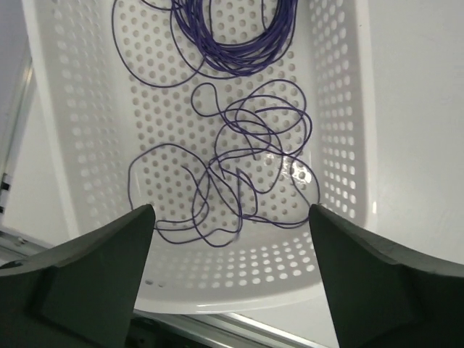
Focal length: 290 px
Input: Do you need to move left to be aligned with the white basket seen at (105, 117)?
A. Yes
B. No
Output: A
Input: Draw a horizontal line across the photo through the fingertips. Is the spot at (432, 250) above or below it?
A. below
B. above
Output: A
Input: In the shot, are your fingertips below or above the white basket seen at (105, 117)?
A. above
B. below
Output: B
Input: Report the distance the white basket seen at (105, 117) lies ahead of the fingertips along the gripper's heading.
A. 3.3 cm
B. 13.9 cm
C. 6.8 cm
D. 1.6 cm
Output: B
